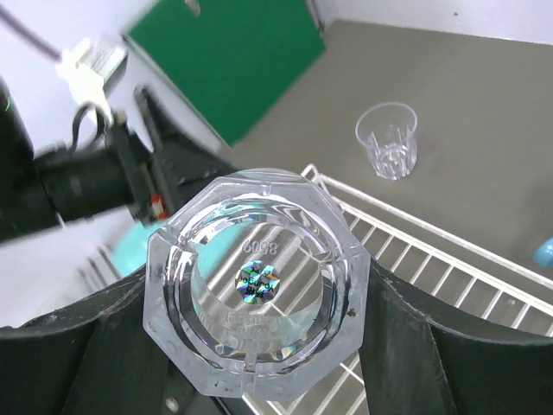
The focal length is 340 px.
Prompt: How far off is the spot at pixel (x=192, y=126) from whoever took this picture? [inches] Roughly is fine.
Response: 30 inches

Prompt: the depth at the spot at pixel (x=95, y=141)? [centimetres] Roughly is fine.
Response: 27 centimetres

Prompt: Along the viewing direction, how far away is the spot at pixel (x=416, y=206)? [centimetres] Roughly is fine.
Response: 49 centimetres

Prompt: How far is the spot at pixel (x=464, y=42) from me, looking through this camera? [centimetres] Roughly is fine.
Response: 60 centimetres

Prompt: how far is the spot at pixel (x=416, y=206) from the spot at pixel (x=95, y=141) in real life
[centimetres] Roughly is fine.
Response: 42 centimetres

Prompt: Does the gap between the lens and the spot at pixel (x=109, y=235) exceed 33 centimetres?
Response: yes

